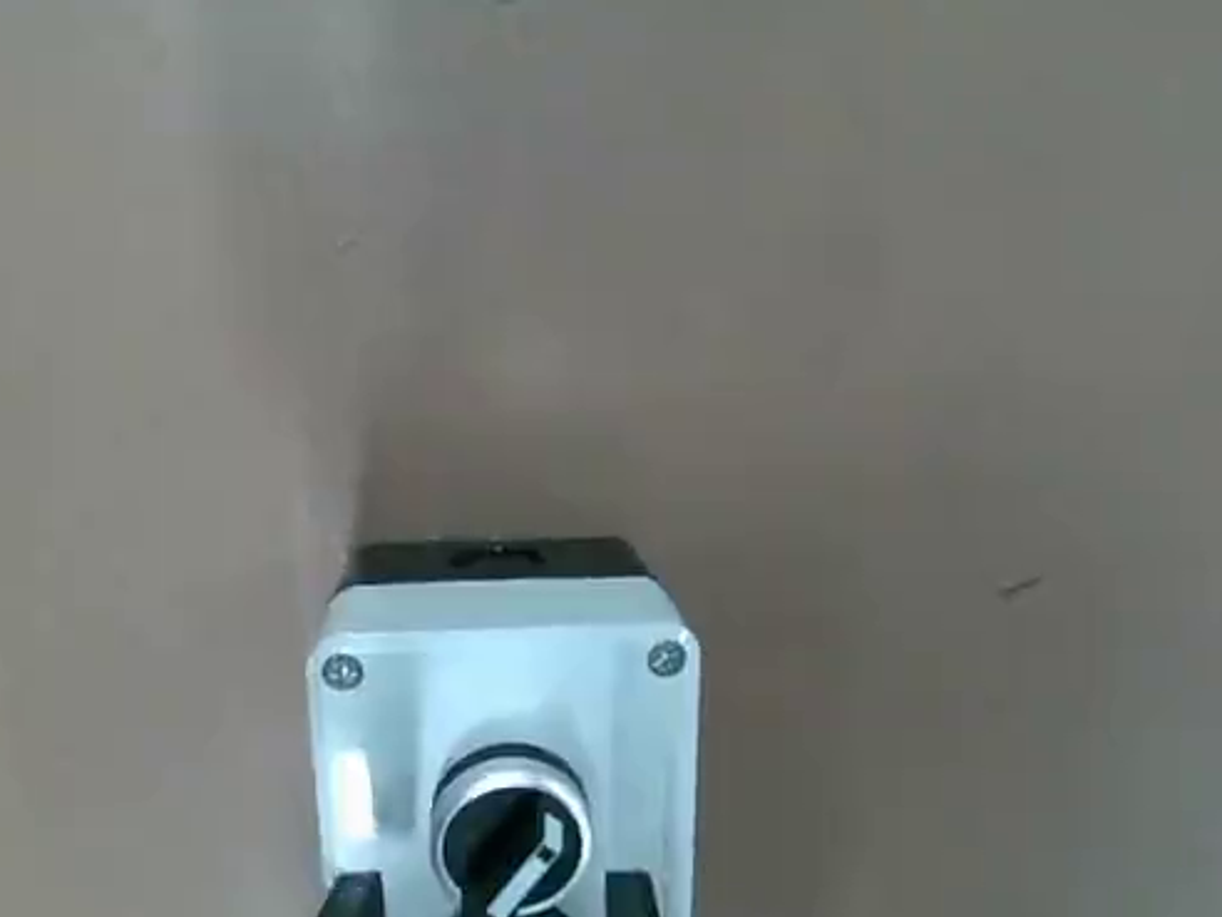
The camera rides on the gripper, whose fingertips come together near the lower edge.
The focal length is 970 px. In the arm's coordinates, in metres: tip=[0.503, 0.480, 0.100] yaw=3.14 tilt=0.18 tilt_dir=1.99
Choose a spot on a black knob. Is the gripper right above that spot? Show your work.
Black knob: at (507, 843)
Where the gripper would land: (501, 909)
Error right in the picture ≈ 0.001 m
Error up in the picture ≈ 0.007 m
Picture right, in the arm's axes = (cos(yaw), sin(yaw)) = (cos(3.14), sin(3.14)) = (-1.000, 0.002)
Picture up, in the arm's axes = (-sin(yaw), cos(yaw)) = (-0.002, -1.000)
Move = error right × picture right + error up × picture up = 0.001 × (-1.000, 0.002) + 0.007 × (-0.002, -1.000) = (-0.001, -0.007) m
Goal = tip + move = (0.503, 0.480) + (-0.001, -0.007) = (0.502, 0.473) m
Length of the move = √((-0.001)² + (-0.007)²) = 0.007 m
Lined up (within 0.02 m)? 0.007 < 0.02, so yes
